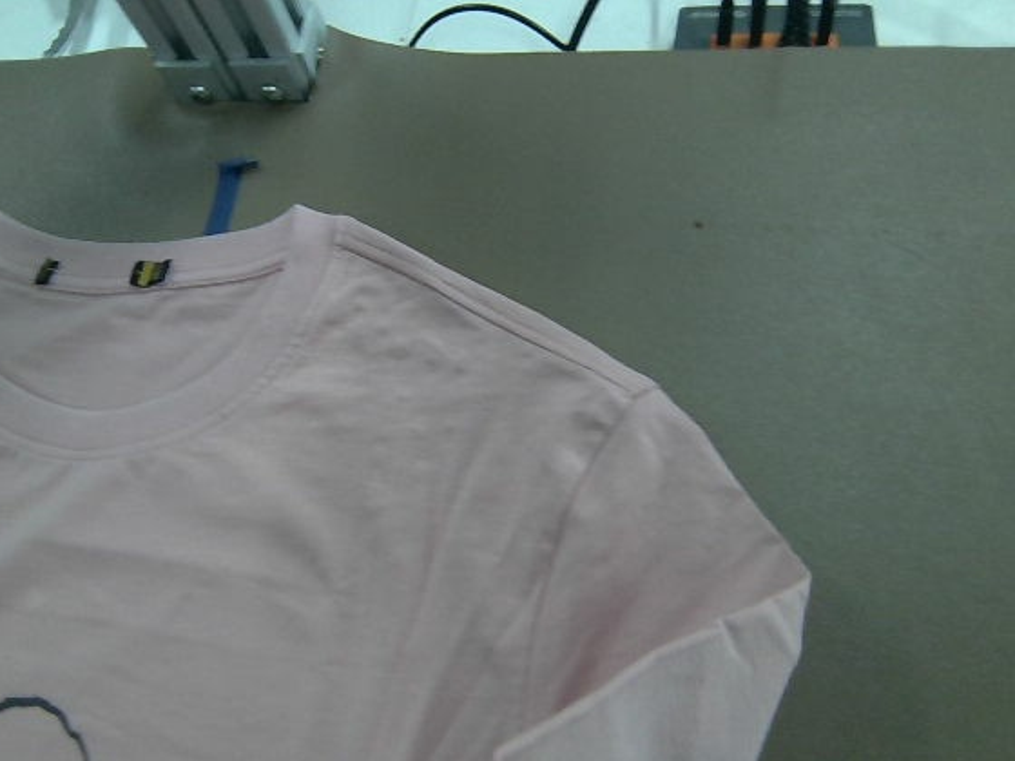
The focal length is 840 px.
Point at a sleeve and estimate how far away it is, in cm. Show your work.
Location: (629, 642)
Opposite edges: (539, 604), (784, 688)
Apparent span = sqrt((784 - 539)**2 + (688 - 604)**2) = 259 px
Real span ~ 7.5 cm
Distance from the camera = focal length * real span / apparent span = 840 * 7.5 / 259 = 24.3 cm
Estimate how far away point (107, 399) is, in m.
0.320
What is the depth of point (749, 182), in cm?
29.7
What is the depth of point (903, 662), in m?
0.234
